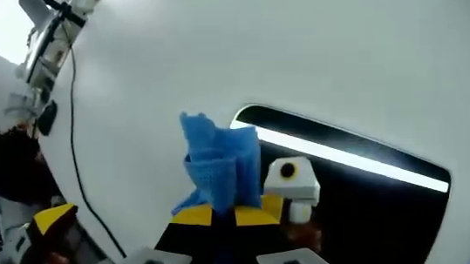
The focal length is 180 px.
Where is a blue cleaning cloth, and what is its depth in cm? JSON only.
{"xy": [221, 162], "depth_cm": 9.7}
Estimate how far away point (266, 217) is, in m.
0.087
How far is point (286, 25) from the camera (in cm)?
15.5
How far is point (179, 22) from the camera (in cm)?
21.4
